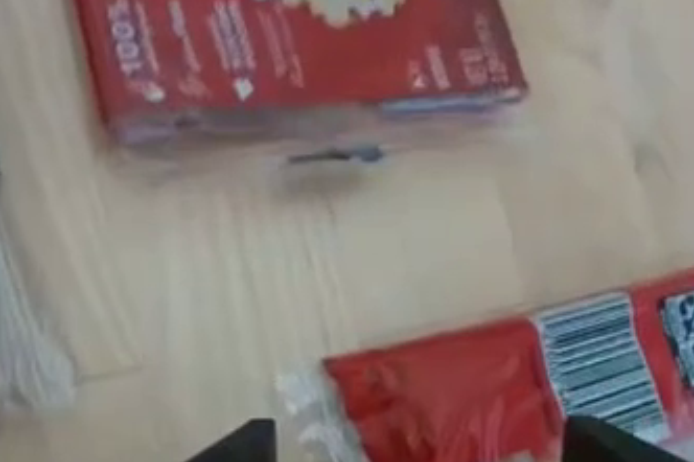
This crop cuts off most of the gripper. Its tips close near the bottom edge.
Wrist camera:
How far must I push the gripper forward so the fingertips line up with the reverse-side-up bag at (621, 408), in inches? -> 1.6
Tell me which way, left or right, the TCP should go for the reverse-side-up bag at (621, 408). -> right
